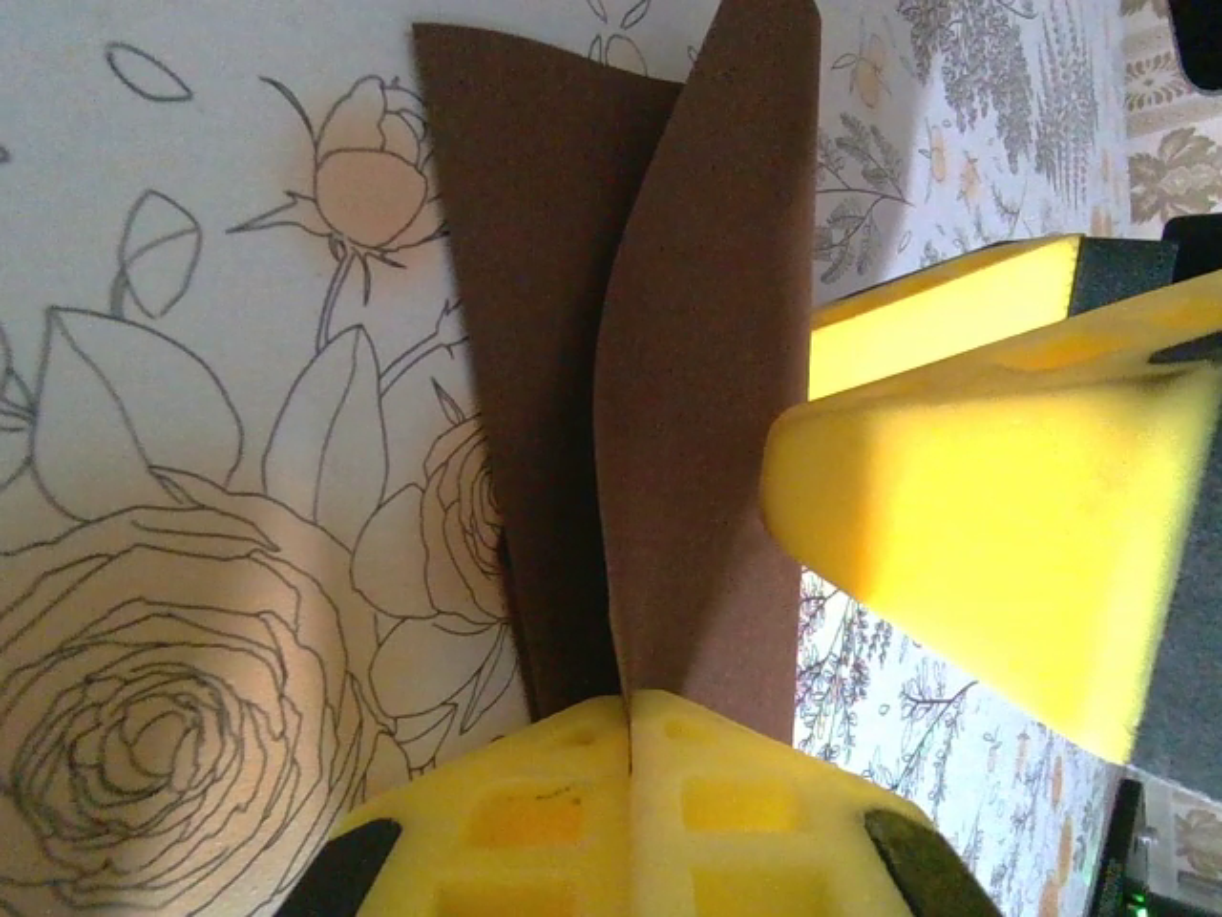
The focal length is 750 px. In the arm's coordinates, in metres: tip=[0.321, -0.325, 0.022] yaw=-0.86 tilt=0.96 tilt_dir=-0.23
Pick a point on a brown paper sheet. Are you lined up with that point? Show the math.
Brown paper sheet: at (548, 144)
Where the gripper would land, going straight down: (586, 720)
Error right in the picture ~ -0.008 m
Error up in the picture ~ 0.075 m
Picture right, in the arm's axes = (cos(yaw), sin(yaw)) = (cos(-0.86), sin(-0.86)) = (0.652, -0.758)
Picture up, in the arm's axes = (-sin(yaw), cos(yaw)) = (0.758, 0.652)
Move = error right * picture right + error up * picture up = -0.008 * (0.652, -0.758) + 0.075 * (0.758, 0.652) = (0.052, 0.055) m
New position = tip + move = (0.321, -0.325) + (0.052, 0.055) = (0.373, -0.270) m
Length of the move = sqrt(0.052**2 + 0.055**2) = 0.076 m
Lined up (within 0.02 m)? 0.076 >= 0.02, so no
